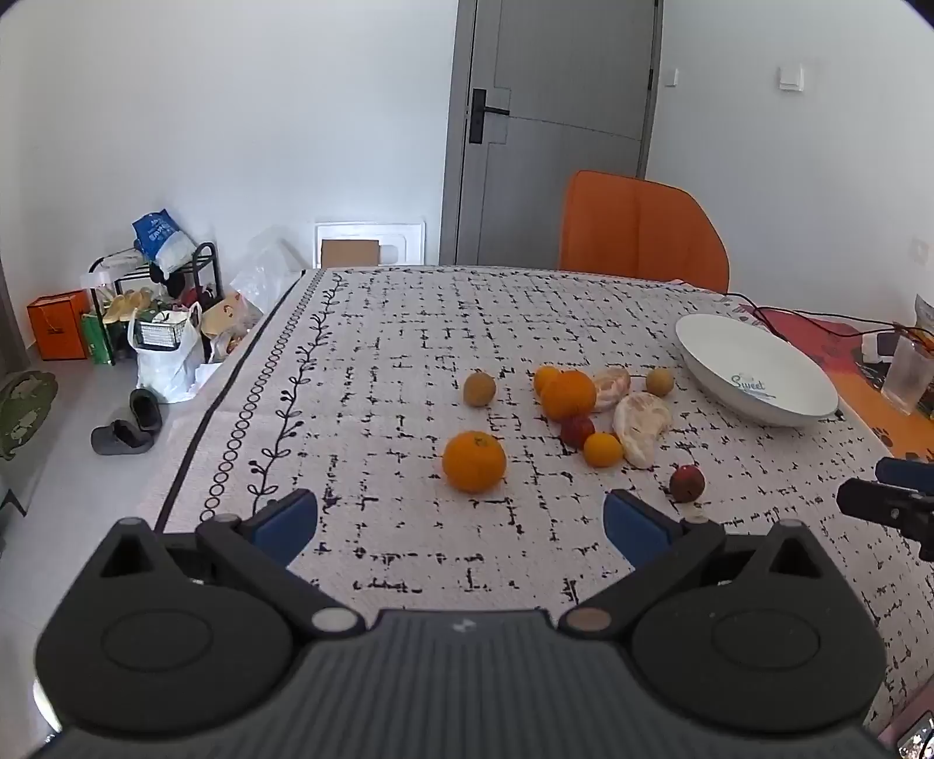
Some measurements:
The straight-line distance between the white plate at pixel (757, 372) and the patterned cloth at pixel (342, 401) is 443 mm.
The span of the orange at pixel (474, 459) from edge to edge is 37 mm.
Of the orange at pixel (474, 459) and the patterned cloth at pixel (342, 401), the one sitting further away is the patterned cloth.
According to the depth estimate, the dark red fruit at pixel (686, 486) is 254 mm from the camera.
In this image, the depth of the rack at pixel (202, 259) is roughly 1540 mm.
